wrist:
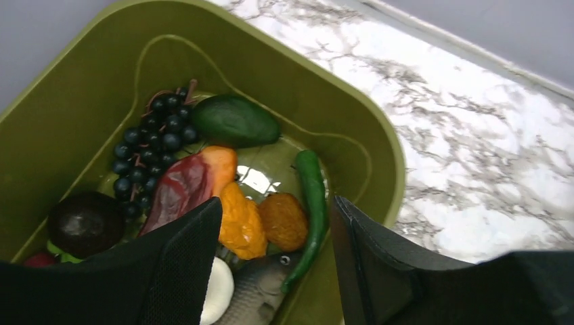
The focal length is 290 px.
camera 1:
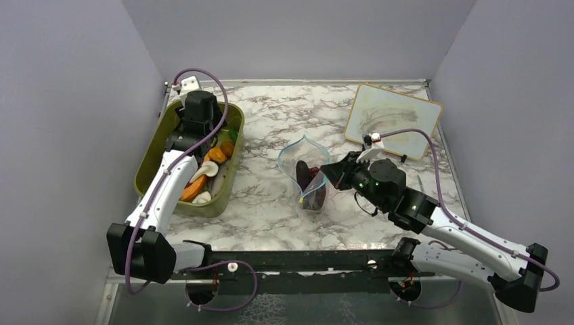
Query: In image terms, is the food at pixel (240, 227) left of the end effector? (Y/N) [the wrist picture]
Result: Y.
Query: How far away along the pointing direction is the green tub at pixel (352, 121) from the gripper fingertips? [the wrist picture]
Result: 12.0cm.
